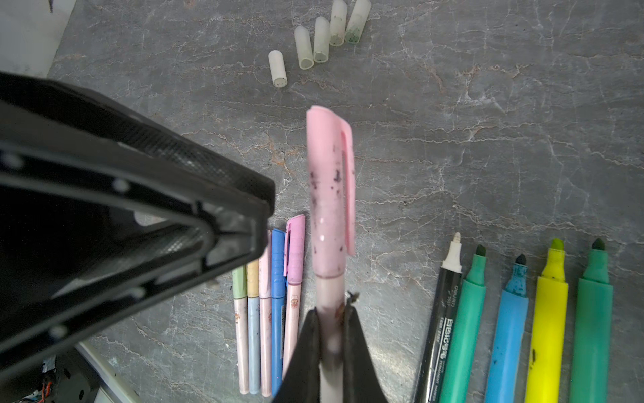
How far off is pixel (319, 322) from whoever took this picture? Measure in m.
0.083
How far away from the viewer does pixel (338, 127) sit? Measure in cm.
8.0
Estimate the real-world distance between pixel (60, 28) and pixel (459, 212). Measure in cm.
67.4
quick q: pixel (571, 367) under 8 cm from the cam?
No.
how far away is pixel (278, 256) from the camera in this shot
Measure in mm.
211
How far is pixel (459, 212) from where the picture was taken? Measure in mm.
182
